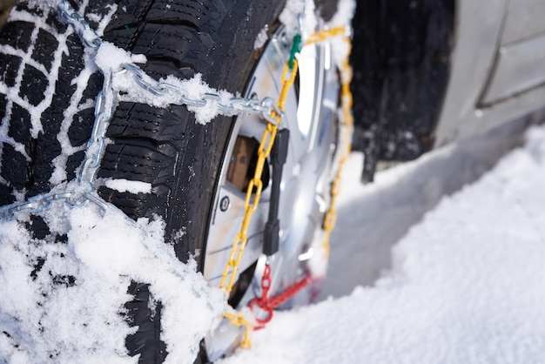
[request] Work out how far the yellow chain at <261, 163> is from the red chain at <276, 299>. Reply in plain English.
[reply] I'd say 21.7 cm.
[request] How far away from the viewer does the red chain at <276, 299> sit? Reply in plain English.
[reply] About 102.4 cm from the camera.
